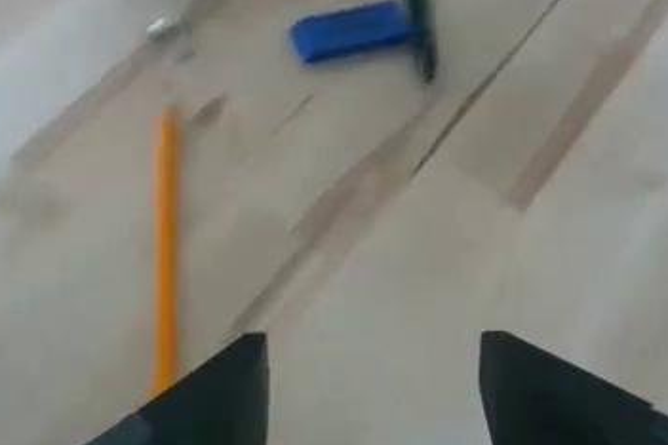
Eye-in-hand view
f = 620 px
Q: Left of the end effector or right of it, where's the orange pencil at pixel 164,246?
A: left
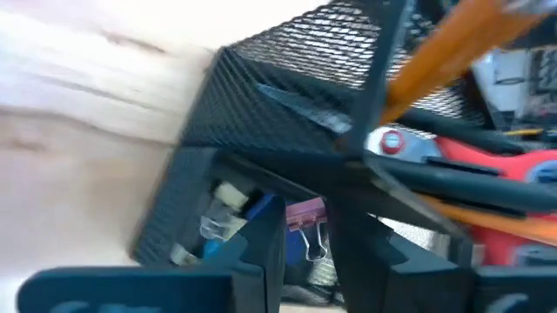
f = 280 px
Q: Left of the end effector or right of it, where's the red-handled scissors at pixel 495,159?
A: right
